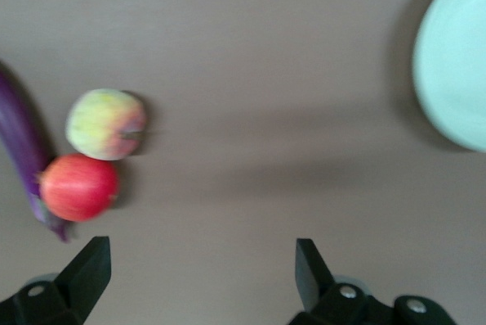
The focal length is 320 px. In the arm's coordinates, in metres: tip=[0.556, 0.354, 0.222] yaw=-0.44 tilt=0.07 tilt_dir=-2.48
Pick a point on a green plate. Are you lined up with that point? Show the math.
Green plate: at (450, 43)
Spot straight below the gripper: (221, 145)
Offset right in the image ≈ 0.259 m
Offset up in the image ≈ 0.120 m
Image right, in the arm's axes = (cos(yaw), sin(yaw)) = (cos(-0.44), sin(-0.44)) = (0.905, -0.426)
Image up, in the arm's axes = (-sin(yaw), cos(yaw)) = (0.426, 0.905)
Move = offset right × image right + offset up × image up = 0.259 × (0.905, -0.426) + 0.120 × (0.426, 0.905) = (0.286, -0.002) m
Target = tip + move = (0.556, 0.354) + (0.286, -0.002) = (0.842, 0.352) m
Distance to move = √(0.286² + (-0.002)²) = 0.286 m
Lined up (within 0.02 m)? 0.286 ≥ 0.02, so no
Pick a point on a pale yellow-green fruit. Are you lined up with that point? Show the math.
Pale yellow-green fruit: at (105, 121)
Spot straight below the gripper: (221, 145)
Offset right in the image ≈ -0.113 m
Offset up in the image ≈ 0.042 m
Image right, in the arm's axes = (cos(yaw), sin(yaw)) = (cos(-0.44), sin(-0.44)) = (0.905, -0.426)
Image up, in the arm's axes = (-sin(yaw), cos(yaw)) = (0.426, 0.905)
Move = offset right × image right + offset up × image up = -0.113 × (0.905, -0.426) + 0.042 × (0.426, 0.905) = (-0.084, 0.086) m
Target = tip + move = (0.556, 0.354) + (-0.084, 0.086) = (0.472, 0.440) m
Distance to move = √((-0.084)² + 0.086²) = 0.120 m
Lined up (within 0.02 m)? 0.120 ≥ 0.02, so no
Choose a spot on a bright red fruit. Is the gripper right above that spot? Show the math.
Bright red fruit: at (78, 182)
Spot straight below the gripper: (221, 145)
Offset right in the image ≈ -0.155 m
Offset up in the image ≈ -0.029 m
Image right, in the arm's axes = (cos(yaw), sin(yaw)) = (cos(-0.44), sin(-0.44)) = (0.905, -0.426)
Image up, in the arm's axes = (-sin(yaw), cos(yaw)) = (0.426, 0.905)
Move = offset right × image right + offset up × image up = -0.155 × (0.905, -0.426) + (-0.029) × (0.426, 0.905) = (-0.153, 0.040) m
Target = tip + move = (0.556, 0.354) + (-0.153, 0.040) = (0.403, 0.394) m
Distance to move = √((-0.153)² + 0.040²) = 0.158 m
Lined up (within 0.02 m)? 0.158 ≥ 0.02, so no
